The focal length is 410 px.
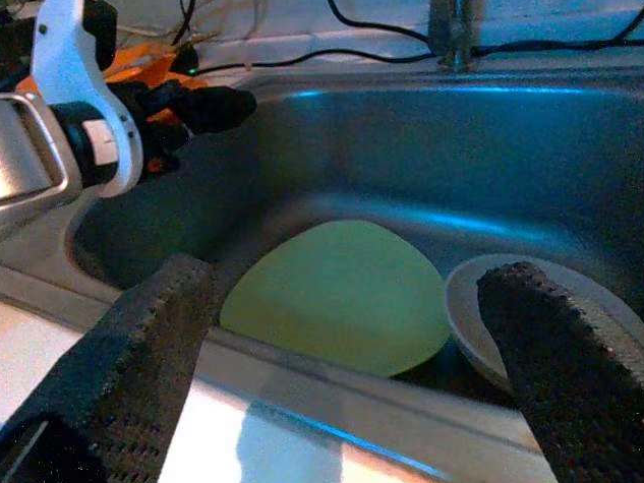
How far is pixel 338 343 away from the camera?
1.215ft

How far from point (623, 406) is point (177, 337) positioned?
0.076 meters

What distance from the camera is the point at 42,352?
0.671 ft

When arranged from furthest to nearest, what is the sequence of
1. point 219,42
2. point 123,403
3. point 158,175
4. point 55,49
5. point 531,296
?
point 219,42, point 158,175, point 55,49, point 531,296, point 123,403

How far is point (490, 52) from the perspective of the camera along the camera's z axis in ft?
1.443

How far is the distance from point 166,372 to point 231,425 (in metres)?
0.094

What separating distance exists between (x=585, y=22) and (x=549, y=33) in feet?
0.101

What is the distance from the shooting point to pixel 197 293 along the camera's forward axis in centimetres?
9.0

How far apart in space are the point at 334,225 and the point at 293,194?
0.226 ft

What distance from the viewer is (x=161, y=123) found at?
25.0 centimetres

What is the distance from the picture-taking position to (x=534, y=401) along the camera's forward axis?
8.4 cm

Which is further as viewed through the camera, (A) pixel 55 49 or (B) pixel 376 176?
(B) pixel 376 176

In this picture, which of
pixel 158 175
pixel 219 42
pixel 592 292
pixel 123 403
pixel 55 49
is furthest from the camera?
pixel 219 42

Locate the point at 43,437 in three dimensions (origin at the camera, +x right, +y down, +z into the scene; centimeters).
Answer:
(-3.4, 2.4, 5.0)

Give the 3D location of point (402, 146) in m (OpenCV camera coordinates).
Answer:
(0.089, -0.106, 0.453)

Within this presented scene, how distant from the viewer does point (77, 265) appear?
0.865 ft

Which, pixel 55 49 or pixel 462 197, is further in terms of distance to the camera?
pixel 462 197

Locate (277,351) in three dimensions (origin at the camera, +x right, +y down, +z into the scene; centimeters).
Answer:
(-2.1, 5.0, 18.5)

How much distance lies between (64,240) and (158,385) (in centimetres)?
26.3

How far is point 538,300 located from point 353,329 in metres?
0.307

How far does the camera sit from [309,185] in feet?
1.705

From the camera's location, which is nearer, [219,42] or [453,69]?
[453,69]

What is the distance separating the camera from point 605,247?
1.219ft
